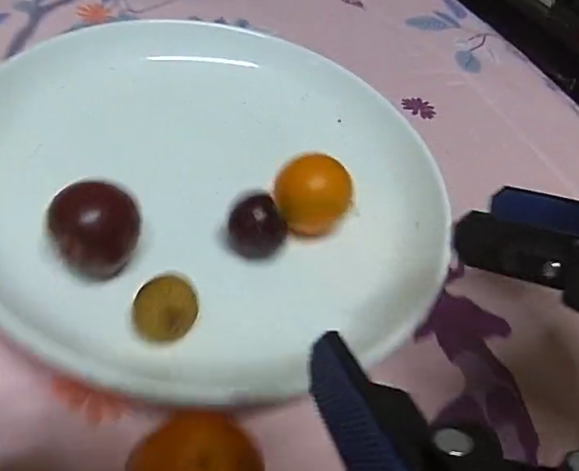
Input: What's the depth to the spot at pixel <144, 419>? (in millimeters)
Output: roughly 177 millimeters
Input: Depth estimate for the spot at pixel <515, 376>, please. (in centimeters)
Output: roughly 23.8 centimeters
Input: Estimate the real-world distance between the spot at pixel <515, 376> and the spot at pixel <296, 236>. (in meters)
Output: roughly 0.138 meters
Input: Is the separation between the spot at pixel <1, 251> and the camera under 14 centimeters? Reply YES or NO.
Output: NO
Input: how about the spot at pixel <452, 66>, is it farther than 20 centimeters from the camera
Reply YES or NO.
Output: YES
